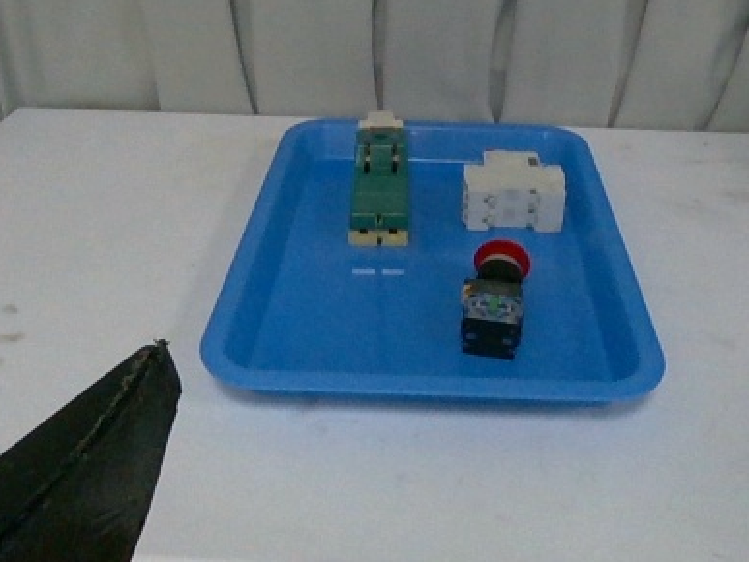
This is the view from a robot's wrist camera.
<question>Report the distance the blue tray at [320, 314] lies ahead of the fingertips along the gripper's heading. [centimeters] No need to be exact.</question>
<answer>32 cm</answer>
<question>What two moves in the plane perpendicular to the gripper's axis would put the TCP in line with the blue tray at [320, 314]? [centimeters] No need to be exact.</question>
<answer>left: 7 cm; down: 25 cm</answer>
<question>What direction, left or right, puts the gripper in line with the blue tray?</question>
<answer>left</answer>
